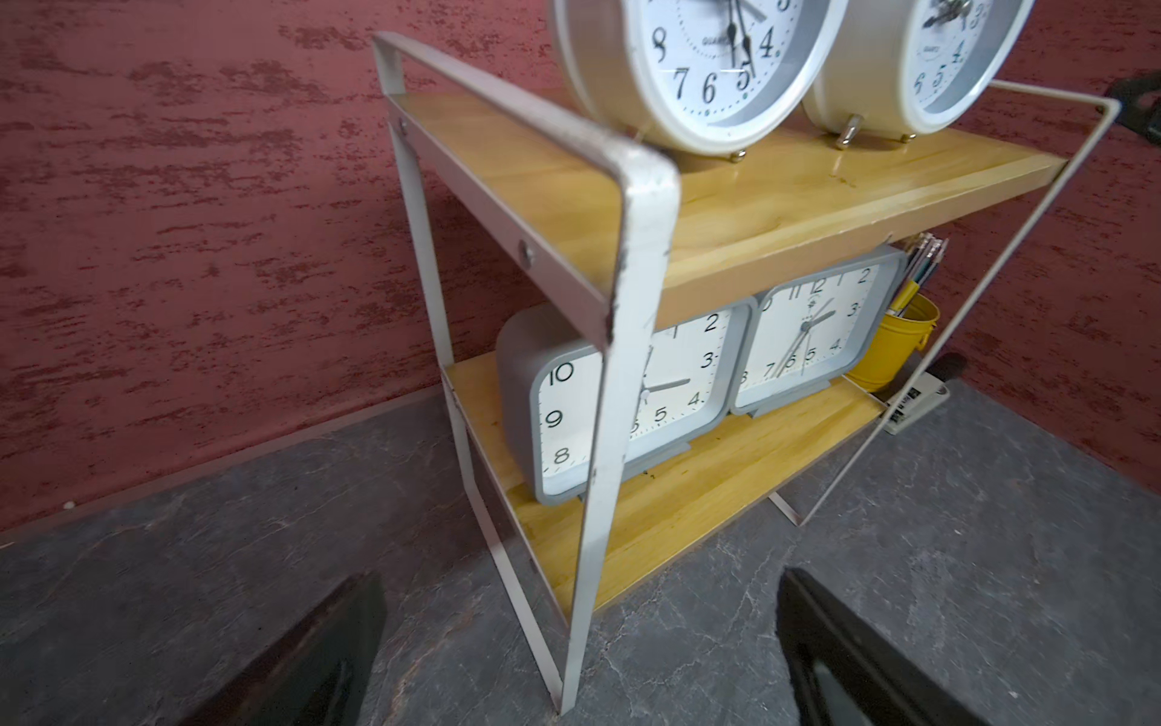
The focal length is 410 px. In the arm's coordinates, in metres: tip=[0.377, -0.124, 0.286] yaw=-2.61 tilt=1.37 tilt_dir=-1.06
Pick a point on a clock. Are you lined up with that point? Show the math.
Clock: pixel (695, 74)
Going straight down, the gripper lands: below the picture
Gap right in the picture ≈ 0.033 m
Gap up in the picture ≈ 0.109 m
Picture right, in the arm's axes = (cos(yaw), sin(yaw)) = (cos(-2.61), sin(-2.61)) = (-0.862, -0.507)
Picture up, in the arm's axes = (-sin(yaw), cos(yaw)) = (0.507, -0.862)
Move = gap right * picture right + gap up * picture up = 0.033 * (-0.862, -0.507) + 0.109 * (0.507, -0.862) = (0.027, -0.111) m
Goal = tip + move = (0.377, -0.124) + (0.027, -0.111) = (0.404, -0.235) m
Distance to move = sqrt(0.027^2 + (-0.111)^2) = 0.114 m
Lined up (within 0.02 m)? 0.114 >= 0.02, so no
